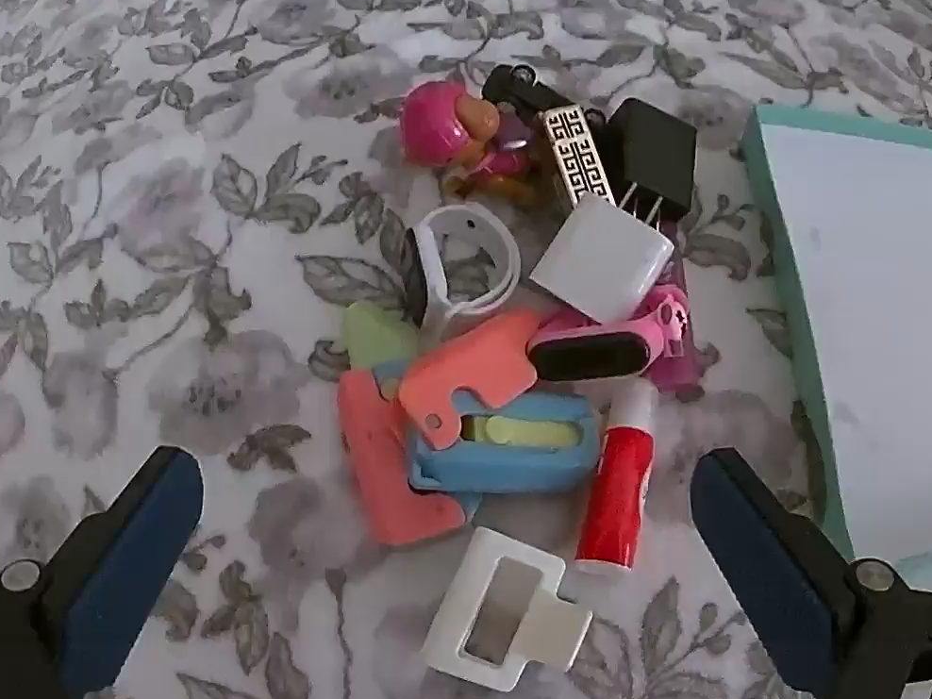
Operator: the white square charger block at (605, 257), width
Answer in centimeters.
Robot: Approx. 4.0 cm.
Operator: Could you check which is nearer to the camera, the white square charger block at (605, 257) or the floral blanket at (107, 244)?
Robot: The white square charger block.
